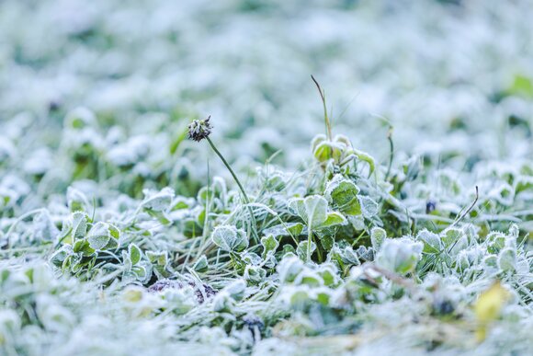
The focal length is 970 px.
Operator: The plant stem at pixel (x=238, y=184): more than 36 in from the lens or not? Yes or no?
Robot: no
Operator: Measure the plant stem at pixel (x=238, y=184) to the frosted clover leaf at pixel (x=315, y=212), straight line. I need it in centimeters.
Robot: I'd say 5.1 cm.
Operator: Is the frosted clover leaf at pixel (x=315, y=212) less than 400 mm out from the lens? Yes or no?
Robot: no
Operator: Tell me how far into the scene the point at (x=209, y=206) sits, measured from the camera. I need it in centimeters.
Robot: The point at (x=209, y=206) sits about 60.5 cm away.
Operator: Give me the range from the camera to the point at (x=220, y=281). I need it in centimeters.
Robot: About 58.0 cm from the camera.
